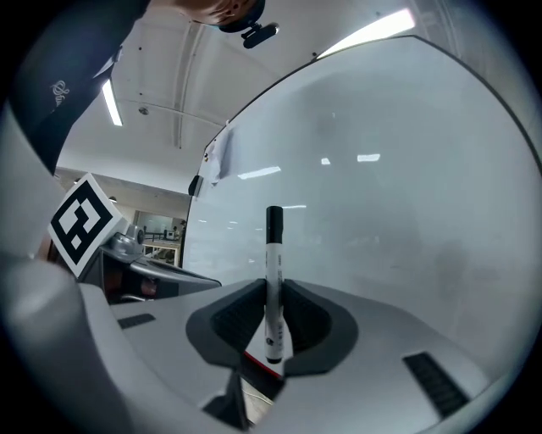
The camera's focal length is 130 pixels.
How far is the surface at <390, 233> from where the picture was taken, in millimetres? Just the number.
119

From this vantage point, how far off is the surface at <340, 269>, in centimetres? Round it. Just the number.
15

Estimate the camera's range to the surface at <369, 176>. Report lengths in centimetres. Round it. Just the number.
15

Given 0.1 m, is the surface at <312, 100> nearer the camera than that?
No

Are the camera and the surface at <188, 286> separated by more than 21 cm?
No

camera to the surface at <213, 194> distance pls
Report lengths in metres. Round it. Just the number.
0.47

